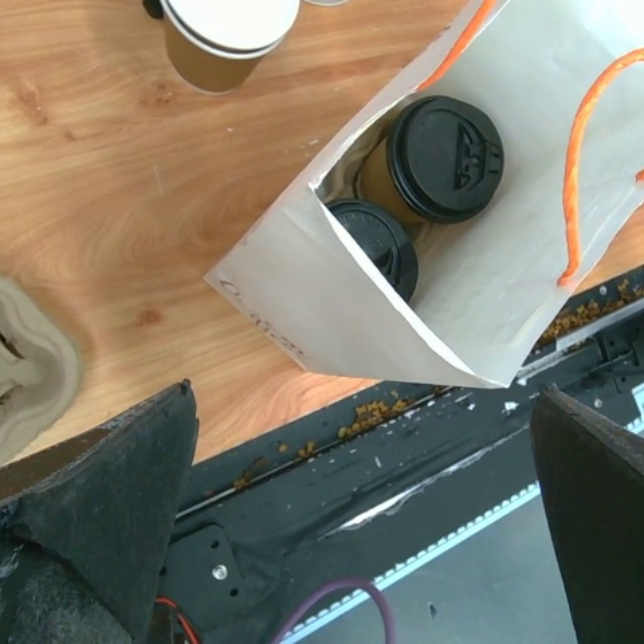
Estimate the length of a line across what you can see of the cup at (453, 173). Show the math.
Physical size ~ 8.6 cm
Endpoints: (387, 133), (492, 197)
Size in the image = sqrt((492 - 387)**2 + (197 - 133)**2) = 123 px
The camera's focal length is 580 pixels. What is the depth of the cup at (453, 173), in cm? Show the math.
Depth = focal length * physical size / size in the image = 580 * 8.6 / 123 = 40.6 cm
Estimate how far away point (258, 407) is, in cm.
46.0
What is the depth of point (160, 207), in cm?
43.8
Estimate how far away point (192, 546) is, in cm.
42.8
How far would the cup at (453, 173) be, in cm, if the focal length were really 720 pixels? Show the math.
Depth = focal length * physical size / size in the image = 720 * 8.6 / 123 = 50.3 cm
